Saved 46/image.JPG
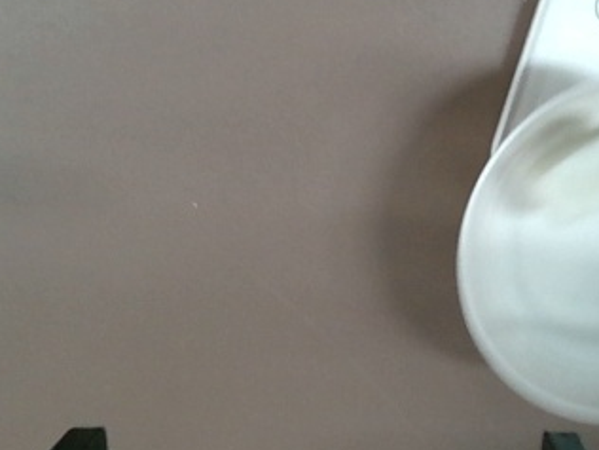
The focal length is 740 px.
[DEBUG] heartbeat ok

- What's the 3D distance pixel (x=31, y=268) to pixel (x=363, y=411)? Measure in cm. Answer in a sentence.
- The estimated distance from pixel (x=363, y=411) to pixel (x=31, y=268) is 22.8 cm.
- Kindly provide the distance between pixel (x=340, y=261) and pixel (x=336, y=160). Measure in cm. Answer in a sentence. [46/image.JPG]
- Pixel (x=336, y=160) lies at a distance from pixel (x=340, y=261) of about 6.5 cm.
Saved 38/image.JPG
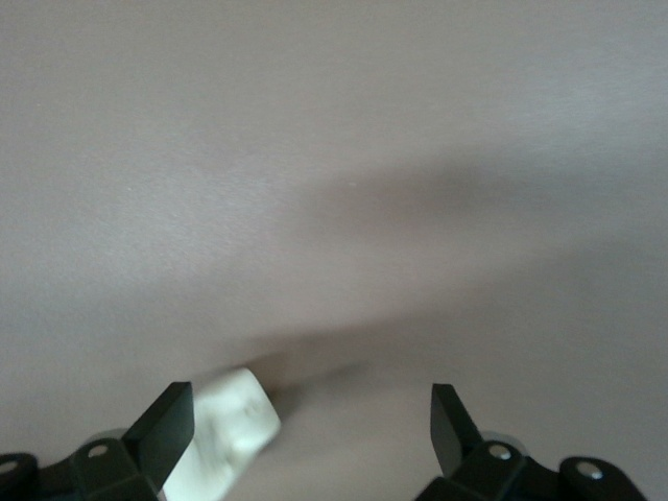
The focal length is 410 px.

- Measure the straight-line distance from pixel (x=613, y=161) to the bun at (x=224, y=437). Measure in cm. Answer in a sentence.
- The straight-line distance between pixel (x=613, y=161) and the bun at (x=224, y=437) is 21.1 cm.
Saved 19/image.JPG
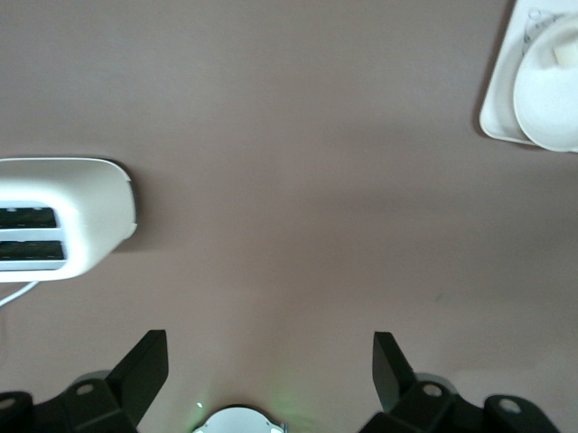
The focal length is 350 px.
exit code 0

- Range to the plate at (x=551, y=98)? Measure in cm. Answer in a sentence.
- The camera's distance to the plate at (x=551, y=98) comes out to 54.4 cm.
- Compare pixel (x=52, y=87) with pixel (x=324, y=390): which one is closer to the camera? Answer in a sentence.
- Of pixel (x=52, y=87) and pixel (x=324, y=390), the shallower in depth is pixel (x=52, y=87).
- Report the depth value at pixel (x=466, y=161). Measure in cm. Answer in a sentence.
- In this image, the depth of pixel (x=466, y=161) is roughly 57.5 cm.
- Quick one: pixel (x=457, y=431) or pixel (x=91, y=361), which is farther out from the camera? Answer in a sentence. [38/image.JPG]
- Measured from the camera, the farther of pixel (x=91, y=361) and pixel (x=457, y=431) is pixel (x=91, y=361).
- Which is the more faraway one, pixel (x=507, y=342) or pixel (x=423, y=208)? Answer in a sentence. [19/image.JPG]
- Out of pixel (x=507, y=342) and pixel (x=423, y=208), the one further from the camera is pixel (x=507, y=342).
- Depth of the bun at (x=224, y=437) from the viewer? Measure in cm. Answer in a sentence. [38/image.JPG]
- The camera is separated from the bun at (x=224, y=437) by 17.2 cm.
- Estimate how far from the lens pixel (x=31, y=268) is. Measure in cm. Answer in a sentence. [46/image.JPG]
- The estimated depth of pixel (x=31, y=268) from the camera is 45.4 cm.
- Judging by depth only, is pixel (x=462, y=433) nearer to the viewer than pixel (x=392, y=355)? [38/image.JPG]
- yes
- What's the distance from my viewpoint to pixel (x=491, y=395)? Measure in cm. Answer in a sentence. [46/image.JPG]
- From the lens, pixel (x=491, y=395) is about 49.9 cm away.
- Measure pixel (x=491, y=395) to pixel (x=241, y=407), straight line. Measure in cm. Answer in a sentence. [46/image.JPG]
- The Euclidean distance from pixel (x=491, y=395) to pixel (x=241, y=407) measures 16.9 cm.
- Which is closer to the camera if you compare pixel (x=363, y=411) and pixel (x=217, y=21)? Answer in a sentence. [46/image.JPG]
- Of pixel (x=363, y=411) and pixel (x=217, y=21), the one in front from the camera's view is pixel (x=217, y=21).
